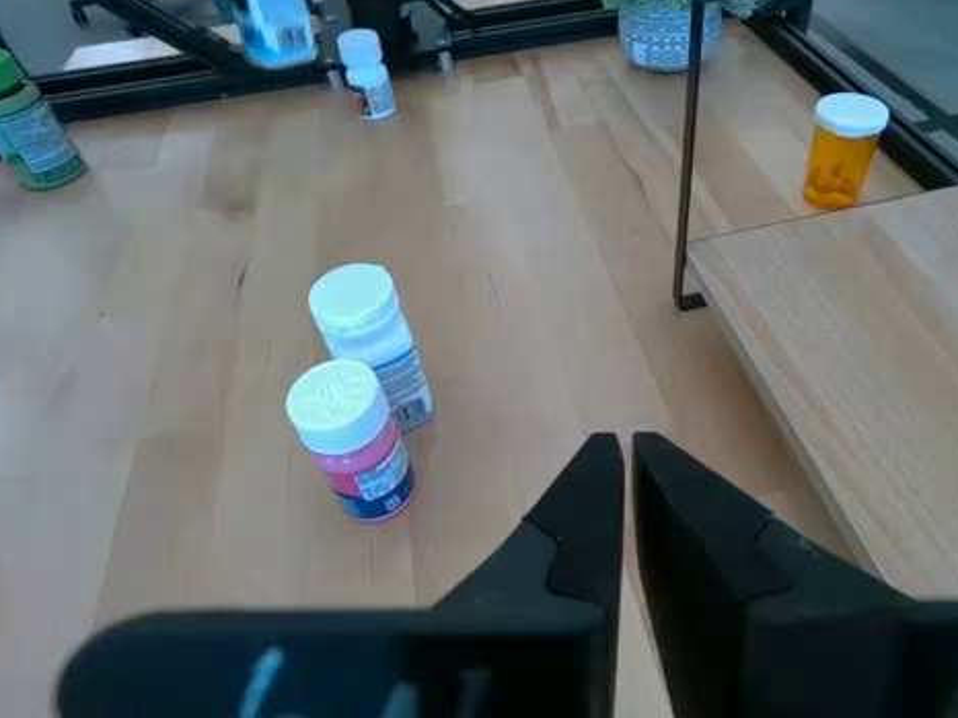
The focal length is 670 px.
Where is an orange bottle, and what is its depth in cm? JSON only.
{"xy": [850, 112], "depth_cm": 42.3}
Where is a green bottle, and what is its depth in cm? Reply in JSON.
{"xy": [9, 110], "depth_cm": 50.0}
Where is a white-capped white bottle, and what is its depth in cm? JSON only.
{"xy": [360, 324], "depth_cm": 29.6}
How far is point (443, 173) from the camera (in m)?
0.52
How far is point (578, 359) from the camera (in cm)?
37.6
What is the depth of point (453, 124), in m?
0.58
